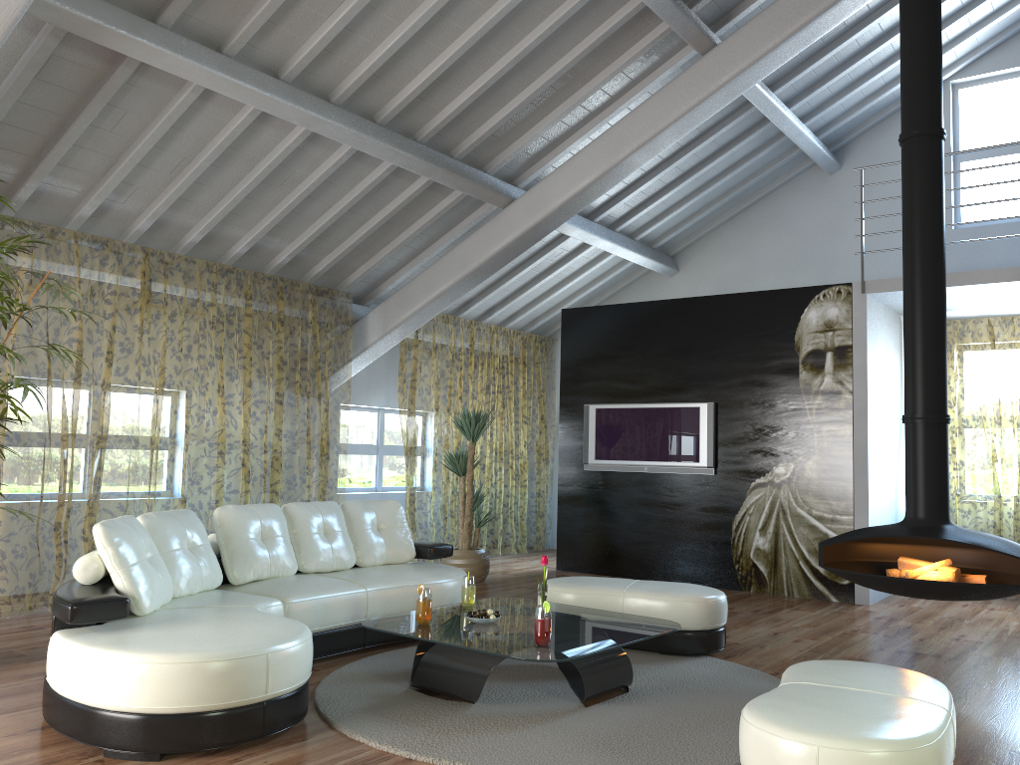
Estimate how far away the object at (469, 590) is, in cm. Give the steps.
Endpoints: (468, 571), (468, 608)
Real size ≈ 19.4 cm
Size in the image = 608 − 571 = 37 px
Focal length ≈ 880 px
Depth = focal length × real size ÷ size in the image = 880 × 19.4 ÷ 37 = 461.4 cm
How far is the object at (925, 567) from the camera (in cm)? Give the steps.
Endpoints: (897, 567), (959, 570)
Real size ≈ 34.8 cm
Size in the image = √((959 − 897)² + (570 − 567)²) = 62 px
Depth = focal length × real size ÷ size in the image = 880 × 34.8 ÷ 62 = 493.9 cm
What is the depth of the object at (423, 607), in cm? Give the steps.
Endpoints: (423, 584), (423, 625)
Real size ≈ 19.2 cm
Size in the image = 625 − 584 = 41 px
Depth = focal length × real size ÷ size in the image = 880 × 19.2 ÷ 41 = 412.1 cm
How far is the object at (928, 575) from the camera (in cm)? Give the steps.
Endpoints: (903, 572), (959, 572)
Real size ≈ 31.3 cm
Size in the image = 959 − 903 = 56 px
Depth = focal length × real size ÷ size in the image = 880 × 31.3 ÷ 56 = 491.9 cm
